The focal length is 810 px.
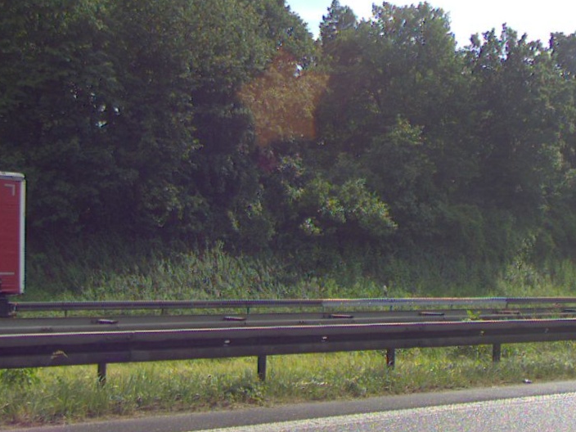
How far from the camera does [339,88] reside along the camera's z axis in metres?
53.7

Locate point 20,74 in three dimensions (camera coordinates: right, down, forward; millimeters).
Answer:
(-11601, -5898, 34046)

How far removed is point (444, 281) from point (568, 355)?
3489 cm

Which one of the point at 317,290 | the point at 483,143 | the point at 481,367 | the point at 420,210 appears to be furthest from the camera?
the point at 483,143

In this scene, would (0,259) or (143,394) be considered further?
(0,259)

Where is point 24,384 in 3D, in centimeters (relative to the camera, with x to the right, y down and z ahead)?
(-247, 151, 725)

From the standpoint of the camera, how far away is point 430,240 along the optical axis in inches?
1930

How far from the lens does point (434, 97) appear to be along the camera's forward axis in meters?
53.7

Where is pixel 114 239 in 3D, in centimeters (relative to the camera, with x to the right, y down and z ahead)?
(-811, 104, 3694)

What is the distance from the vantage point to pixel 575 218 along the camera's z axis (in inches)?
2407

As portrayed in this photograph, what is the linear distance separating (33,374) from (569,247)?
5588 cm

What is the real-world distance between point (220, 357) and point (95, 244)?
26.7 m

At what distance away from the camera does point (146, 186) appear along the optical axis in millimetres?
36381

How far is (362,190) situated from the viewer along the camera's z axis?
148ft

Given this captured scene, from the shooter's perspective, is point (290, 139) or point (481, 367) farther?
point (290, 139)

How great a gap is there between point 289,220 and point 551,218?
21016 millimetres

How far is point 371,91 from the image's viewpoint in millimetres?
54747

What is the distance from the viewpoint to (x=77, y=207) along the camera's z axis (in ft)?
68.8

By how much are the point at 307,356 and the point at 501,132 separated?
49643mm

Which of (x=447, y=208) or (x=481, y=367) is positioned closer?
(x=481, y=367)

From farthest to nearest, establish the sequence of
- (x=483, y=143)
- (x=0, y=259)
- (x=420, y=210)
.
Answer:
(x=483, y=143), (x=420, y=210), (x=0, y=259)

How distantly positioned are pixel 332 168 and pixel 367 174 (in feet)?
6.89

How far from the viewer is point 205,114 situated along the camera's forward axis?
4200 cm
